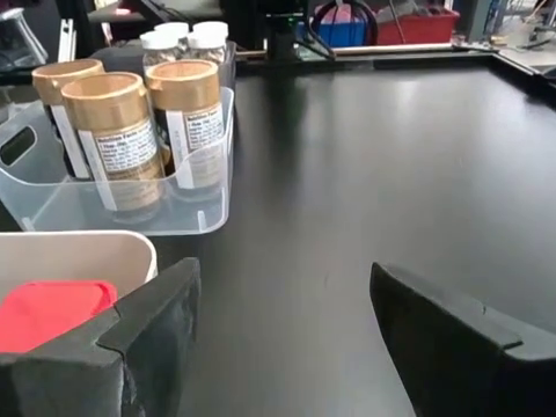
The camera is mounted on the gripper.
Query: Give me the in-plane correction for aiming the gripper at the tan-lidded spice jar at pixel (x=104, y=97). [centimeters]
Result: left 11.6; up 3.8
Query: Looking down the gripper's axis, how far ahead of the tips is the tan-lidded spice jar at pixel (x=104, y=97)? [centimeters] Just the number.
Result: 17.3
